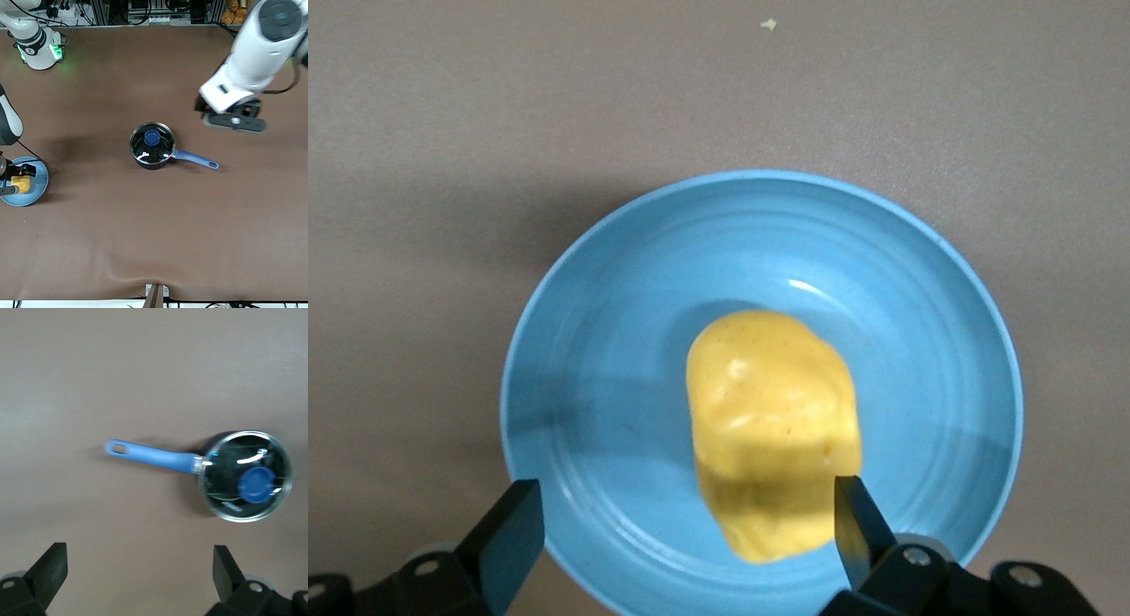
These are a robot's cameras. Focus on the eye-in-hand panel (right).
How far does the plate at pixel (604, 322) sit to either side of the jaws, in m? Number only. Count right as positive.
-0.035

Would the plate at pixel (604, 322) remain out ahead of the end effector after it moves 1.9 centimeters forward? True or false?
true

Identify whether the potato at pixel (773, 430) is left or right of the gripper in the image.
right

